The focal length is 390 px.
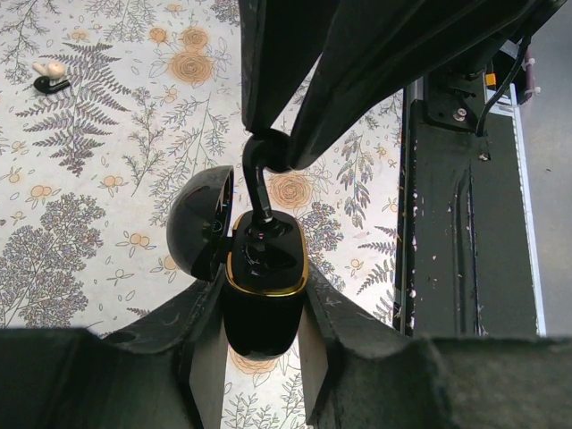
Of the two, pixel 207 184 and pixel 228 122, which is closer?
pixel 207 184

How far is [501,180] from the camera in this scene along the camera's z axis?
0.414 metres

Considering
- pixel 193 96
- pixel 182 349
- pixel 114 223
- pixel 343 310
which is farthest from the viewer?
pixel 193 96

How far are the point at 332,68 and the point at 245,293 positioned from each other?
0.187 ft

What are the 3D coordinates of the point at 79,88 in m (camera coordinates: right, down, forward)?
(-0.203, -0.124, 0.368)

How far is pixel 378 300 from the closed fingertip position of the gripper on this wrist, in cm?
21.9

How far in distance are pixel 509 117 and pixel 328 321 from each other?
465 millimetres

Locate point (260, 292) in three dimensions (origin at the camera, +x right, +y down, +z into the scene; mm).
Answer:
(-6, 20, 96)

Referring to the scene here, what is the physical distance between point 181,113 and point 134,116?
4.5 cm

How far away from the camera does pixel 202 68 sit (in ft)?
1.329

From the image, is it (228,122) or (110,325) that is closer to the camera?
(110,325)

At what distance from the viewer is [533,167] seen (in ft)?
1.414

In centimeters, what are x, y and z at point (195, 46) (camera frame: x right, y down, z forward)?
(-9.9, -18.3, 41.5)

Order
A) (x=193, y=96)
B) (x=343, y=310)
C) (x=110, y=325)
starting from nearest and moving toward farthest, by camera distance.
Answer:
1. (x=343, y=310)
2. (x=110, y=325)
3. (x=193, y=96)

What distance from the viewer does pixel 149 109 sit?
37.3 centimetres

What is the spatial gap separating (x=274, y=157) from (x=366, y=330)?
6.9 centimetres

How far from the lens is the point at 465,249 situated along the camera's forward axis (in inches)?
14.75

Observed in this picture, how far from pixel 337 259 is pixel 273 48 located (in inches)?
10.43

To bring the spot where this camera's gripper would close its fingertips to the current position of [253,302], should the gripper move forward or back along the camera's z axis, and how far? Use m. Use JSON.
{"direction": "back", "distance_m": 0.053}

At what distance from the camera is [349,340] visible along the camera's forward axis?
0.236 ft

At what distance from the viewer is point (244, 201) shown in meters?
0.355

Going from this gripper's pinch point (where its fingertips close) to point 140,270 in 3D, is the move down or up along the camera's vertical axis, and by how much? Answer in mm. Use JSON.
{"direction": "down", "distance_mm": 26}

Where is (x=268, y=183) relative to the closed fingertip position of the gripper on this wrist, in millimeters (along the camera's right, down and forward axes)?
(-8, -49, 217)

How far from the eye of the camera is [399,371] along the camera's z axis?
0.042m

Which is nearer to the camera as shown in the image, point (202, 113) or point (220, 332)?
point (220, 332)

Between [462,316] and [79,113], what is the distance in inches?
15.78

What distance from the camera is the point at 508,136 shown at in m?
0.441
